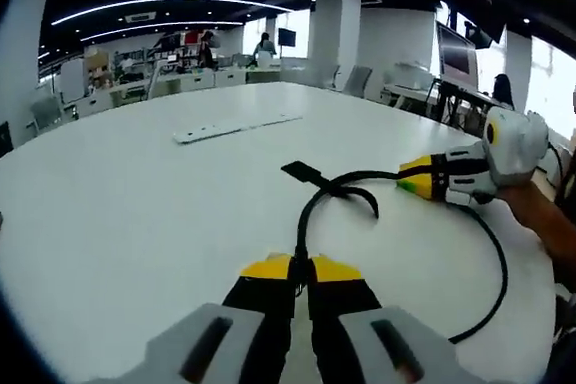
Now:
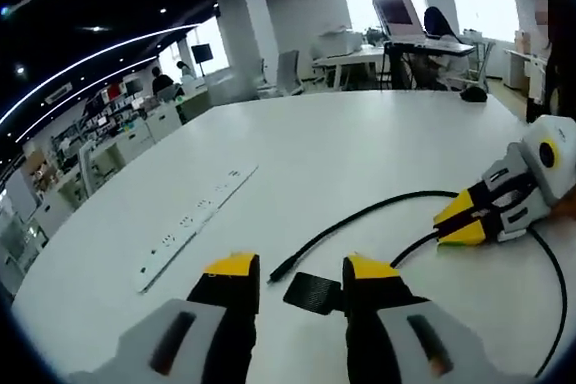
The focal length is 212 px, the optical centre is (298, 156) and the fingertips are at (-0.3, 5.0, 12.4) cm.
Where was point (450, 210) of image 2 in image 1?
[413, 163]
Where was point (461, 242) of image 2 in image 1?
[413, 186]
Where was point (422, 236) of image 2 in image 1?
[387, 172]
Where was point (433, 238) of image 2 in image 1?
[395, 179]
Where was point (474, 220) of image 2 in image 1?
[426, 173]
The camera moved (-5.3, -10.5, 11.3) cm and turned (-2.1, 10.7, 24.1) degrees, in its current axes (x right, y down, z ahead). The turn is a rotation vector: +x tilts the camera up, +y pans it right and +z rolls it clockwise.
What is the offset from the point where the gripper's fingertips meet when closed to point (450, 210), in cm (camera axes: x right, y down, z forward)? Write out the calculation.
Match in image 1: (413, 163)
Lens distortion: too large to triangulate
Depth by eye ≈ 16.1 cm
Right of the camera ≈ 14.7 cm
Down from the camera ≈ 5.3 cm
Offset = (right, down, depth) − fingertips = (14.7, 5.3, 16.1) − (-0.3, 5.0, 12.4) = (15.0, 0.3, 3.7) cm
Would closing now pinch that exact spot? no
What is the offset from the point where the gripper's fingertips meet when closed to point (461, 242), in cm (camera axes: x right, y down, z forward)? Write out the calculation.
Match in image 1: (413, 186)
Lens distortion: too large to triangulate
Depth by eye ≈ 14.2 cm
Right of the camera ≈ 15.3 cm
Down from the camera ≈ 8.1 cm
Offset = (right, down, depth) − fingertips = (15.3, 8.1, 14.2) − (-0.3, 5.0, 12.4) = (15.6, 3.1, 1.8) cm
Would closing now pinch that exact spot? no
